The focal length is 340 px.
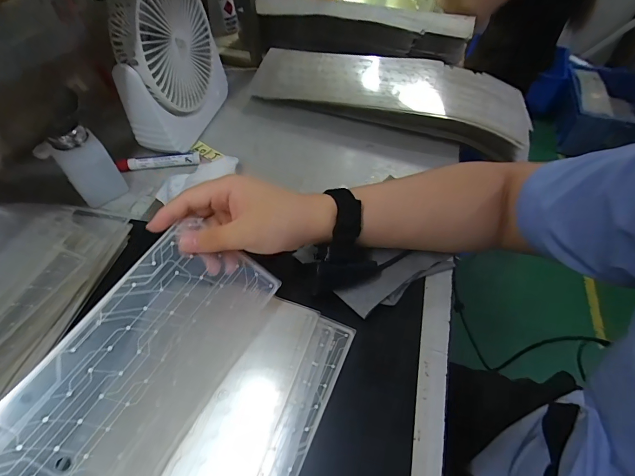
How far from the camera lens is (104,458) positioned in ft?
0.793

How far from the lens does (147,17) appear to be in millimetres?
404

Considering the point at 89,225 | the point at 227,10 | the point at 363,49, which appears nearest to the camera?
the point at 89,225

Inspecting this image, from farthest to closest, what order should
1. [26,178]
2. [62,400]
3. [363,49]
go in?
[363,49]
[26,178]
[62,400]

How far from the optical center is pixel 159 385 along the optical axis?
27.5 cm

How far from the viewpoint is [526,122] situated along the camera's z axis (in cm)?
50.7

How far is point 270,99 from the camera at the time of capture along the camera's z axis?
1.884 ft

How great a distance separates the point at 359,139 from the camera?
0.531m

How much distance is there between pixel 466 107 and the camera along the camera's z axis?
0.504 metres

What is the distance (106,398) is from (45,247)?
178 mm

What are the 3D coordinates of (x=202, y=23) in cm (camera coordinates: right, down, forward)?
(-16.8, -31.4, 50.3)

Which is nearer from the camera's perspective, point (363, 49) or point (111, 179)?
point (111, 179)

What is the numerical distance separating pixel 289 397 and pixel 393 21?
665 millimetres

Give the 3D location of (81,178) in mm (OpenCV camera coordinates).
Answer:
(-285, -72, 415)

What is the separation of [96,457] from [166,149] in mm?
381

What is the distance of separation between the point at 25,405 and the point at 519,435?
50.0 cm

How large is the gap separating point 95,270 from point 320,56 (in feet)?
1.577

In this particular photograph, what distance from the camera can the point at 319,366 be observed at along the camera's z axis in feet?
1.038

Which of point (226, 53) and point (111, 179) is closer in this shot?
point (111, 179)

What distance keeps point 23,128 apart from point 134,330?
478 millimetres

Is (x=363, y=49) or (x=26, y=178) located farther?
(x=363, y=49)

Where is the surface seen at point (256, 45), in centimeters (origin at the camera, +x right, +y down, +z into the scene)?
(-12.5, -39.6, 70.7)

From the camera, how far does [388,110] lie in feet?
1.667
